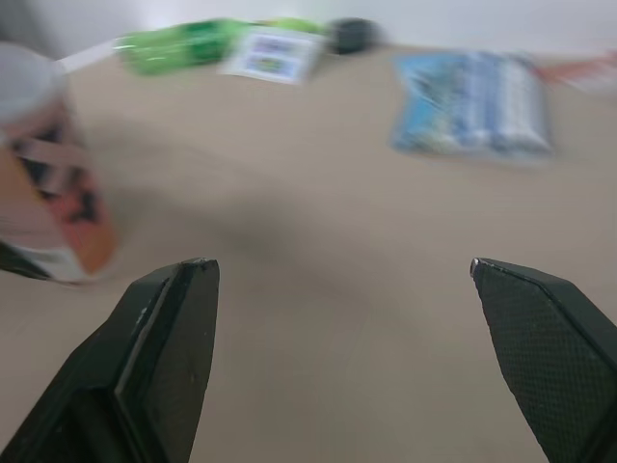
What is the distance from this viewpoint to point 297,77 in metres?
0.508

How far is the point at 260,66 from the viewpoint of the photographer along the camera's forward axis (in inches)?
21.40

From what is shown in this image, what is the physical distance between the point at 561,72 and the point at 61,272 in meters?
0.535

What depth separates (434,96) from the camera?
40.6 cm

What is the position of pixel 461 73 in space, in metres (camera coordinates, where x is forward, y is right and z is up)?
(0.428, 0.175, 0.183)

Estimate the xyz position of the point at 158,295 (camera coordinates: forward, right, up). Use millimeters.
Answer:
(69, -28, -12)

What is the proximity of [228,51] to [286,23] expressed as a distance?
0.341 ft

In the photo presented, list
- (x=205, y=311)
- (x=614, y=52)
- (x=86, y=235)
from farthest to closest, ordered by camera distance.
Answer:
(x=614, y=52) → (x=86, y=235) → (x=205, y=311)

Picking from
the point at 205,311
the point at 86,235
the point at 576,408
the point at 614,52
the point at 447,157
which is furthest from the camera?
the point at 614,52

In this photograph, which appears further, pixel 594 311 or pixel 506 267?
pixel 506 267

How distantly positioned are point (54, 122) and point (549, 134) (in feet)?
1.265

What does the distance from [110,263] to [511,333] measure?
0.276 meters

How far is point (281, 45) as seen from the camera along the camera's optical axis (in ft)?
1.794

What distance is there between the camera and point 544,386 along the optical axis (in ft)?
0.233

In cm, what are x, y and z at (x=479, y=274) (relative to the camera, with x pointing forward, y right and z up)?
(9.9, 4.5, -1.1)

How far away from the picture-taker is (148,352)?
5.9cm

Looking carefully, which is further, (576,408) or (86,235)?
(86,235)

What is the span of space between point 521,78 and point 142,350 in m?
0.445

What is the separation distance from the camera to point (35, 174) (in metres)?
0.194

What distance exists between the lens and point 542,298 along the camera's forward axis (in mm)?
72

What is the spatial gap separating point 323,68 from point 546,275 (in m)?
0.514

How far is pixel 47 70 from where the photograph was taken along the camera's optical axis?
194 millimetres

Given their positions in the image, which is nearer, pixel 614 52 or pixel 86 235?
pixel 86 235
